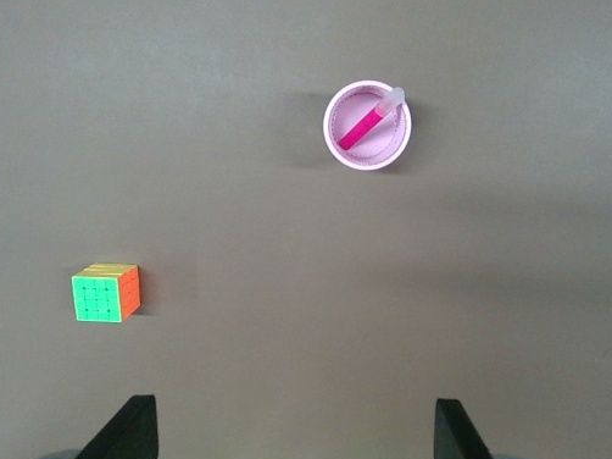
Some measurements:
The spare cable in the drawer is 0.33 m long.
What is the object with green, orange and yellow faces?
A puzzle cube.
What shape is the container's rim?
The container's rim is round.
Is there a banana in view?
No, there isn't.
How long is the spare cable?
0.33 m
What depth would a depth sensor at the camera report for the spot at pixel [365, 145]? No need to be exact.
58 centimetres, roughly.
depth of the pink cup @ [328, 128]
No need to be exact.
Approximately 49 centimetres.
